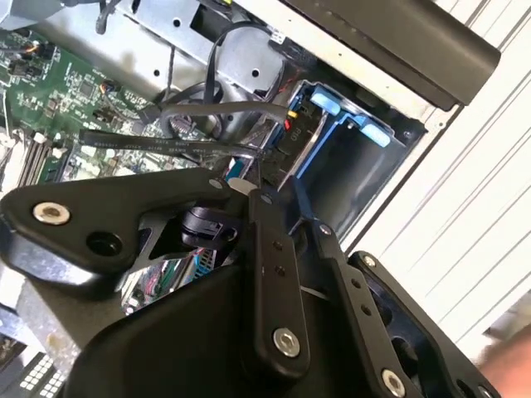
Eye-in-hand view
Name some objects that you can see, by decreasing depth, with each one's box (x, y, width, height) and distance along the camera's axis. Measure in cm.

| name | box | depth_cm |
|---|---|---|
| green circuit board | [0, 30, 192, 151] | 31.3 |
| black cable | [203, 22, 67, 82] | 23.5 |
| black cable | [264, 61, 23, 41] | 23.1 |

